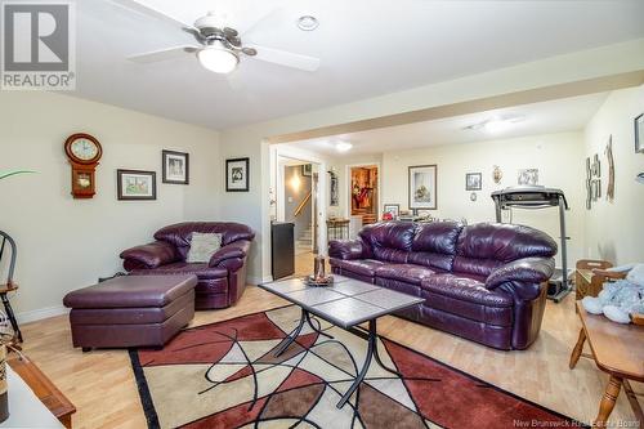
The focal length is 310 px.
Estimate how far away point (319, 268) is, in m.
2.674
